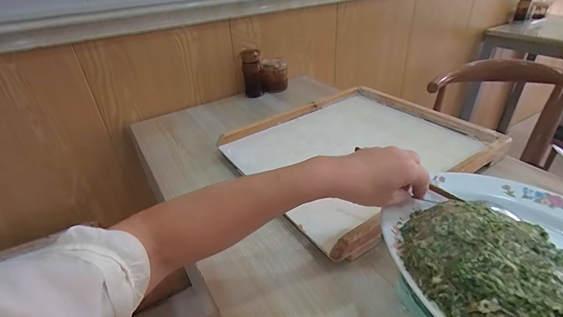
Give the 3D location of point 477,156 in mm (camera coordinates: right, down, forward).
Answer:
(343, -3, 546)

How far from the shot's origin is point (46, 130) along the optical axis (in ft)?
2.52

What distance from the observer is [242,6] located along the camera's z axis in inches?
32.40

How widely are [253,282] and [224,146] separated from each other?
0.33 meters

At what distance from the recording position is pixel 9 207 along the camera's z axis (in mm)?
792

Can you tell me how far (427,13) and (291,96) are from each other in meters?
0.79

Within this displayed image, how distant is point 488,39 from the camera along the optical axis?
4.913 ft

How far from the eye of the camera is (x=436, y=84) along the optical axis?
102.4 cm

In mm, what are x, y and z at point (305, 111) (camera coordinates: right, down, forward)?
(60, -116, 769)

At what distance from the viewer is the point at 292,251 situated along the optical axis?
1.510 ft

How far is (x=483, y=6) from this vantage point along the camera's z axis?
1.44 m

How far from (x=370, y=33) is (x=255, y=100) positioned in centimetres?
59.3

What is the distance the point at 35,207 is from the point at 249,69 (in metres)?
0.69

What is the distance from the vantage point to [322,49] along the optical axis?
43.07 inches

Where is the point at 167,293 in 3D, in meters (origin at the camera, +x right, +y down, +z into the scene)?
(-0.445, 0.526, 1.211)

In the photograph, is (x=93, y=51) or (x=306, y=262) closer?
(x=306, y=262)

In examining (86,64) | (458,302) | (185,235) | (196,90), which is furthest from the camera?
(196,90)

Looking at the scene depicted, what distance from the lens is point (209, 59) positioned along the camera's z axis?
890 millimetres

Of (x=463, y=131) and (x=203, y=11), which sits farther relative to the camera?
(x=203, y=11)

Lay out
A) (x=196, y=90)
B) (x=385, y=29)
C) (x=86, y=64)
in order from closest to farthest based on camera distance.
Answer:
(x=86, y=64)
(x=196, y=90)
(x=385, y=29)

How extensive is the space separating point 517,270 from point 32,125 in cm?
94.0

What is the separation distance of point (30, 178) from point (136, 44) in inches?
17.15

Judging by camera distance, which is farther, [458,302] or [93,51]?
[93,51]
